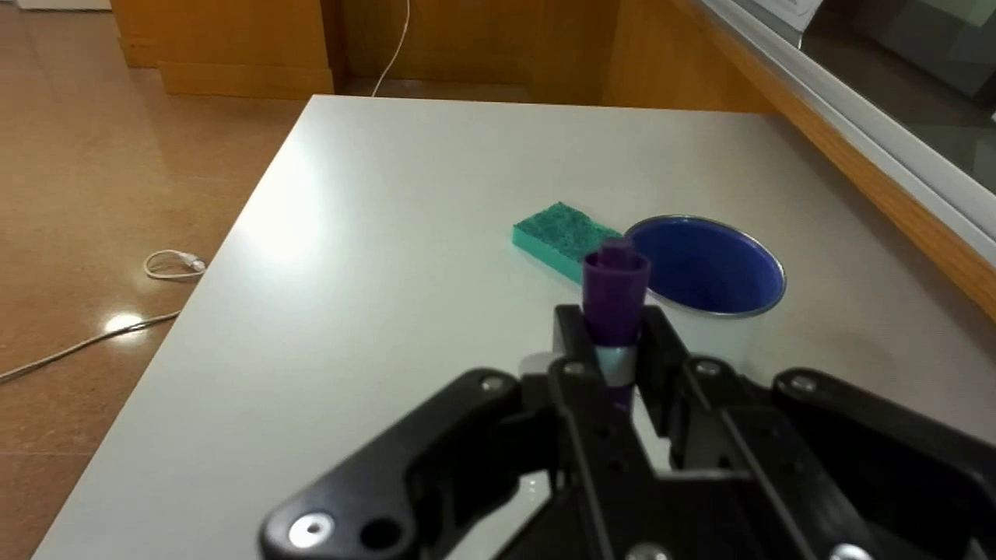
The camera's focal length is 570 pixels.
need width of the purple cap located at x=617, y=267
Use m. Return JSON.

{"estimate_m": 0.017}

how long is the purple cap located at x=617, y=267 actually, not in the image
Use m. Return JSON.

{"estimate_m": 0.030}

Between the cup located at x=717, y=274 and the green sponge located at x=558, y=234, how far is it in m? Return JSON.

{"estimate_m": 0.144}

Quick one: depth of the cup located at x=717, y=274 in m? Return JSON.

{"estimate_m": 0.402}

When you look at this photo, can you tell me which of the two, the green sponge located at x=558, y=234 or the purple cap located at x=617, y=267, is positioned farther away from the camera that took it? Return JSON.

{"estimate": "green sponge"}

